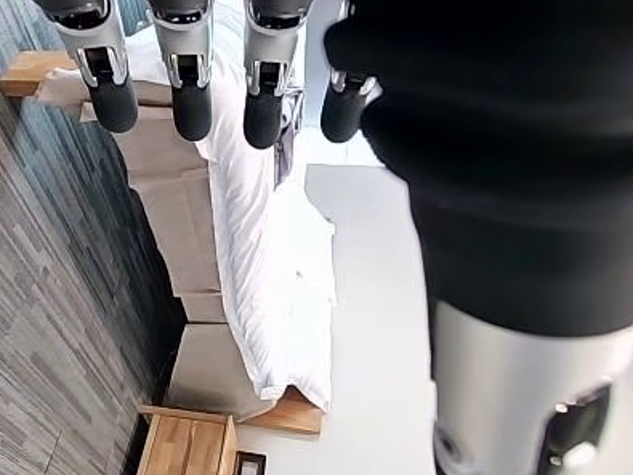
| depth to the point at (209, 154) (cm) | 118.3 |
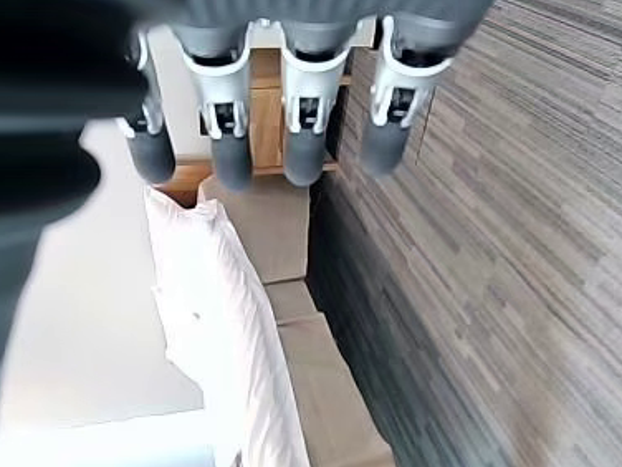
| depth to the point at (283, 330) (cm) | 133.1 |
